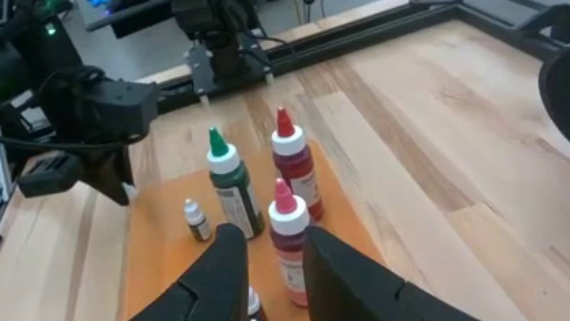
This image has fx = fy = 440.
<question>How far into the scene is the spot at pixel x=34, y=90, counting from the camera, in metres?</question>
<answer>approx. 0.379 metres</answer>
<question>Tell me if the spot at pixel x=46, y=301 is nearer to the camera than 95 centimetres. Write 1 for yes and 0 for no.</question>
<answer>1</answer>
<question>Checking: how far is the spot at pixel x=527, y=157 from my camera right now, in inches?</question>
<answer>approx. 17.6 inches</answer>
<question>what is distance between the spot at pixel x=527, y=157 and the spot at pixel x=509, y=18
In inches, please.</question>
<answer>approx. 11.8 inches</answer>
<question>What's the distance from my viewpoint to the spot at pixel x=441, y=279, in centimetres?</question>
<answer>approx. 35.8 centimetres</answer>
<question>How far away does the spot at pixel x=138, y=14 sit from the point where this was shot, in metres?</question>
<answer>approx. 1.059 metres</answer>
